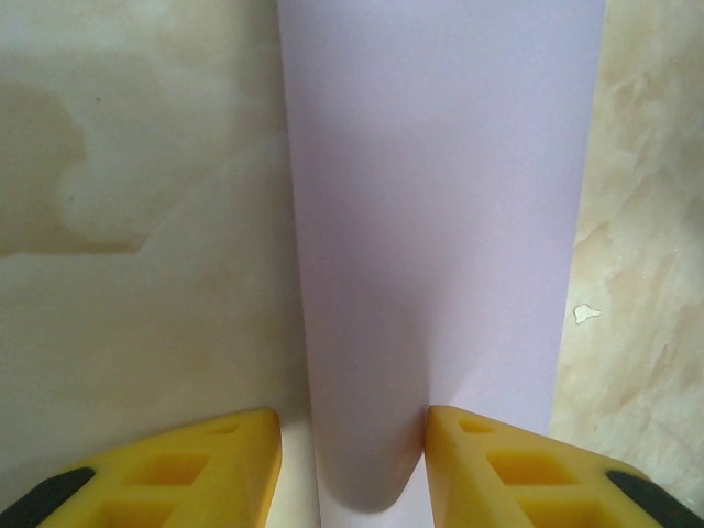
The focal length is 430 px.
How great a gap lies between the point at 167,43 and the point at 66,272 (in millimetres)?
37

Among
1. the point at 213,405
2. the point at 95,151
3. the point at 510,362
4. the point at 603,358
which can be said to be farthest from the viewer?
the point at 603,358

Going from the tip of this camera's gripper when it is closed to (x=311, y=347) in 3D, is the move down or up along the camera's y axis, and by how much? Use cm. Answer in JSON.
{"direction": "up", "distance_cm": 1.8}

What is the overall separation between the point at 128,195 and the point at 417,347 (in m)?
0.07

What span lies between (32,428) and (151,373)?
1.9 centimetres

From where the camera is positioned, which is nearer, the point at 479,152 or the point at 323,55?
the point at 323,55

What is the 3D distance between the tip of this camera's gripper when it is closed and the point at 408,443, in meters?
0.02

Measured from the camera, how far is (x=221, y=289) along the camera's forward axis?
0.255 ft

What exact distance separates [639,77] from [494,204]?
67 mm

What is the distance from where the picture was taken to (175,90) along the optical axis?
6.5 centimetres

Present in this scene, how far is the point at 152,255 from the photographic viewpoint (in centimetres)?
7.0

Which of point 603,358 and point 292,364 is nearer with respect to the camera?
point 292,364

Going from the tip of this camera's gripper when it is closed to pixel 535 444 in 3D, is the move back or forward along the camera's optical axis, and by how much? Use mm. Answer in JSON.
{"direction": "back", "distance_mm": 22}

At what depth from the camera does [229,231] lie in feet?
0.25

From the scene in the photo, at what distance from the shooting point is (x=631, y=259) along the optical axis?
14.9 centimetres

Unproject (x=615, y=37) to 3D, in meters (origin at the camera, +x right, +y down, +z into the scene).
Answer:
(0.071, -0.060, 0.113)

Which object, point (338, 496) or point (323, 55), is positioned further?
point (338, 496)

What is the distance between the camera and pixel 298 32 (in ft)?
0.23

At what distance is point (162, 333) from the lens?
0.244ft

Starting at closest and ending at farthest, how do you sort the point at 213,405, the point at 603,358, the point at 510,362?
the point at 213,405, the point at 510,362, the point at 603,358

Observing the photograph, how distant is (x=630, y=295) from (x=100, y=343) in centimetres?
16.7

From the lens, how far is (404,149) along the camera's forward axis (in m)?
0.08

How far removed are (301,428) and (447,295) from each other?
0.146ft

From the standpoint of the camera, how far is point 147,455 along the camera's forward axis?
2.74 inches

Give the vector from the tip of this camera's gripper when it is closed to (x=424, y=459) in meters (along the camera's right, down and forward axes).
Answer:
(0.019, 0.013, 0.013)

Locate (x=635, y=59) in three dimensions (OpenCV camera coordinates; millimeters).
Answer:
(81, -58, 119)

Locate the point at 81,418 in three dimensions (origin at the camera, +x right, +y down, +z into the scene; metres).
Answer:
(-0.044, 0.025, 0.072)
